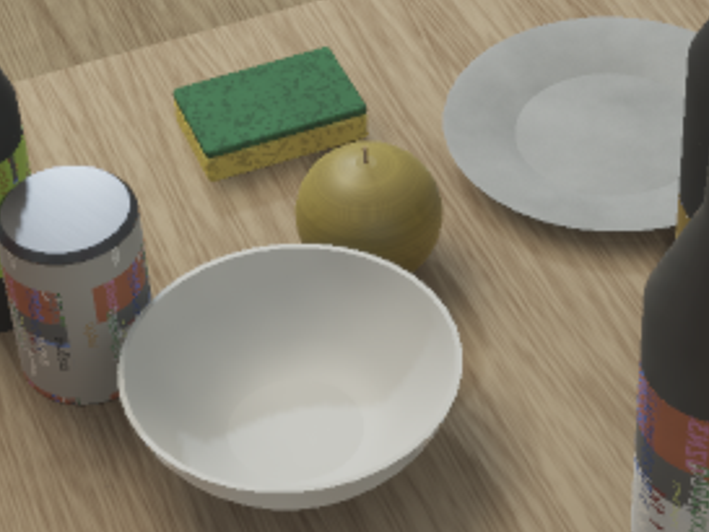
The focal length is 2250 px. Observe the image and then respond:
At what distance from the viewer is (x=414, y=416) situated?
45.05 inches

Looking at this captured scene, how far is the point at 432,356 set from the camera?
1.15 metres

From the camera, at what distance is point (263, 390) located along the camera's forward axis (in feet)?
3.87

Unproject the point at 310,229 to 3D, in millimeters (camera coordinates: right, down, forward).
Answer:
(-24, -19, 1205)

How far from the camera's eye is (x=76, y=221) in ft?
3.69

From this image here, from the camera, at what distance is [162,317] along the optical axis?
3.821 ft

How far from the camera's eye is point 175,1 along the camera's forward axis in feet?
9.67

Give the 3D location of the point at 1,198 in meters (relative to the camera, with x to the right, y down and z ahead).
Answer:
(-0.184, -0.035, 1.166)

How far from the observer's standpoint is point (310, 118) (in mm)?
1309

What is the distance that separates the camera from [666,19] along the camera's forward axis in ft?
4.60

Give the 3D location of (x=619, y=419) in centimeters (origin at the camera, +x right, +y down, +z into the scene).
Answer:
(13.5, 7.8, 116.0)

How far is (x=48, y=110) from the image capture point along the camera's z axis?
53.72 inches
